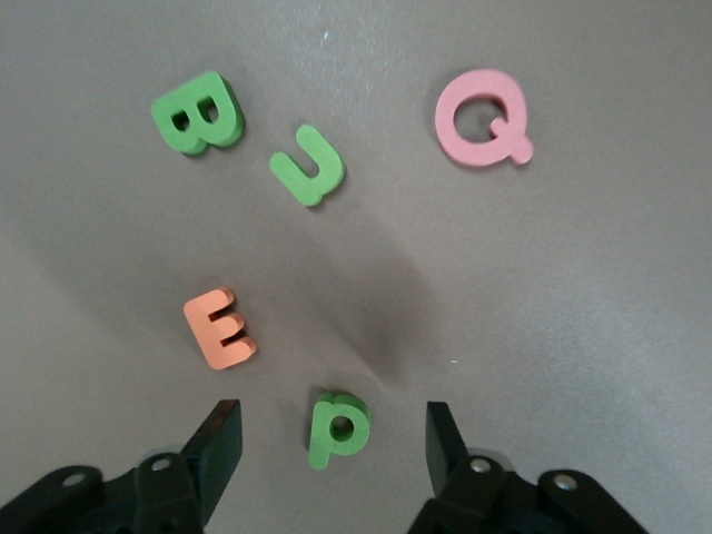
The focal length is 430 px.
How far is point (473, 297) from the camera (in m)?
0.173
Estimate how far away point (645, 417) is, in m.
0.174
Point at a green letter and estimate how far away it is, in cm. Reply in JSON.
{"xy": [181, 117], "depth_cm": 16.9}
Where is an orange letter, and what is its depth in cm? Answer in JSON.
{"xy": [216, 333], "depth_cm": 17.9}
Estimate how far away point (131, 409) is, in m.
0.198
